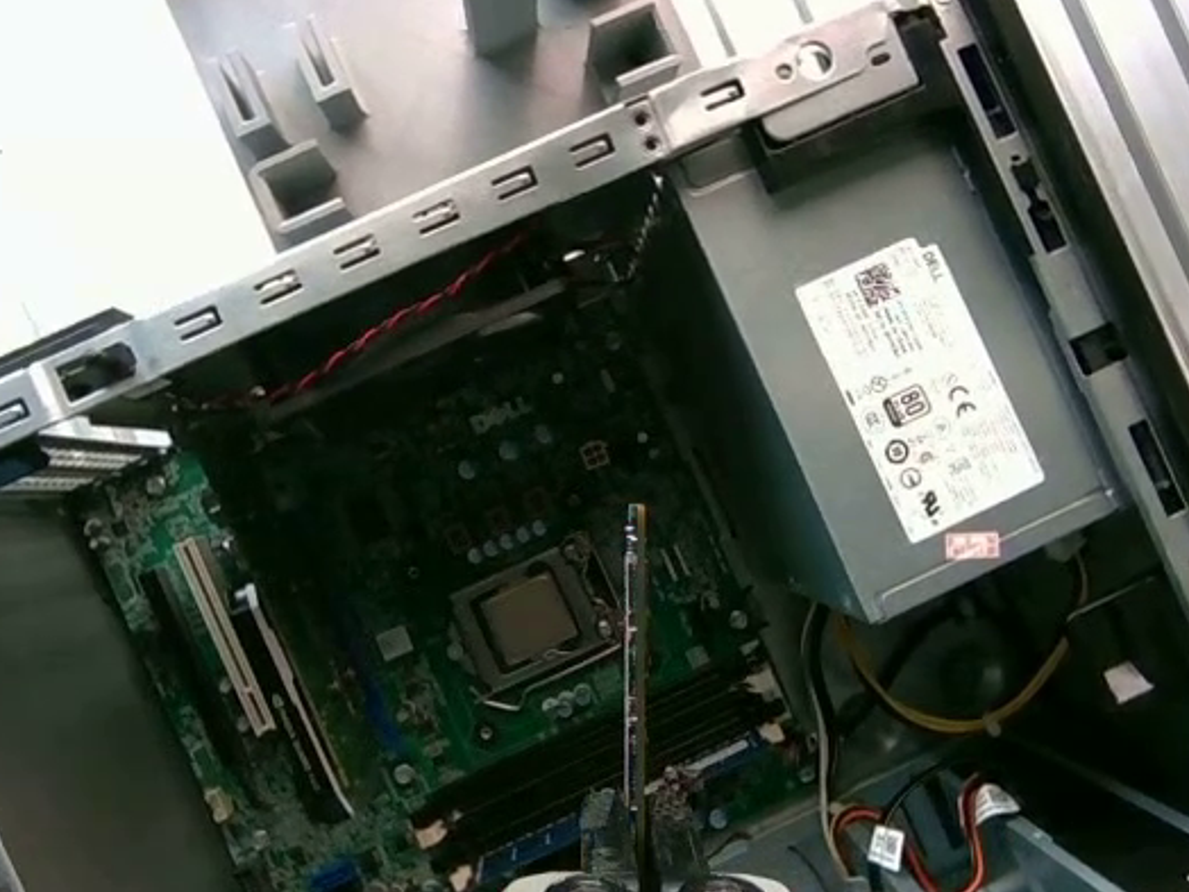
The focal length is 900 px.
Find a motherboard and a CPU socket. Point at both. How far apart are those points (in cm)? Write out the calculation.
Motherboard: pixel (368, 588), depth ≈ 38.2 cm
CPU socket: pixel (534, 618), depth ≈ 37.8 cm
Offset in the image plane ≈ 7.1 cm
Depth offset = 38.2 - 37.8 = 0.4 cm
Straight-line distance = √(offset in the image plane² + depth offset²) = √(7.1² + 0.4²) = 7.1 cm
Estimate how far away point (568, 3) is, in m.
0.400
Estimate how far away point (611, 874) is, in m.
0.119
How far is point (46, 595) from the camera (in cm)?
33.9
